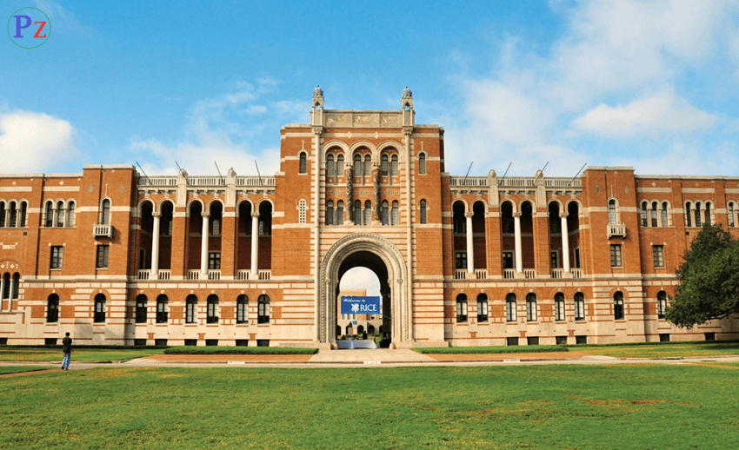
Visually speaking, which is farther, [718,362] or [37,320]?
[37,320]

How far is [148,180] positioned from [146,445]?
44165 millimetres

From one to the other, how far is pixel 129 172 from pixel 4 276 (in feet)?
47.8

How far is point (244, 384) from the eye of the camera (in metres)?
23.8

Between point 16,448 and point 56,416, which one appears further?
point 56,416

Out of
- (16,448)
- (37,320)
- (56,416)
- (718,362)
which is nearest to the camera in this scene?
(16,448)

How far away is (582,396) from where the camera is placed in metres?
20.2

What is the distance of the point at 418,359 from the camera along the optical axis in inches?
1502

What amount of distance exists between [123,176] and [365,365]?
31.2 m

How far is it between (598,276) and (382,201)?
20.7 m

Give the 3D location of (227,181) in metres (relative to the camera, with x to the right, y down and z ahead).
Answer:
(-13.05, -3.95, 53.34)

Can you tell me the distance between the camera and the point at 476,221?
57.2 meters

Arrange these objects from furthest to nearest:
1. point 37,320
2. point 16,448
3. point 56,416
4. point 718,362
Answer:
1. point 37,320
2. point 718,362
3. point 56,416
4. point 16,448

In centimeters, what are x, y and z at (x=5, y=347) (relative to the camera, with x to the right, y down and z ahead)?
(-2952, 998, 4716)

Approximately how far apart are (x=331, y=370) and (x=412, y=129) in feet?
92.5

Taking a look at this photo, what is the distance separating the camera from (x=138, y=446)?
13.2 meters

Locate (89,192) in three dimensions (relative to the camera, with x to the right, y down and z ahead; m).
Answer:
(-25.20, -2.94, 52.41)

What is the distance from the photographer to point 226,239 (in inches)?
2076

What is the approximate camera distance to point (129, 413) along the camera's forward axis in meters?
17.0

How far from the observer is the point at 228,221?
174 feet

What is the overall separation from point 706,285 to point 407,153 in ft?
85.1

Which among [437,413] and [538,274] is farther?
[538,274]

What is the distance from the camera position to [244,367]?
107 feet
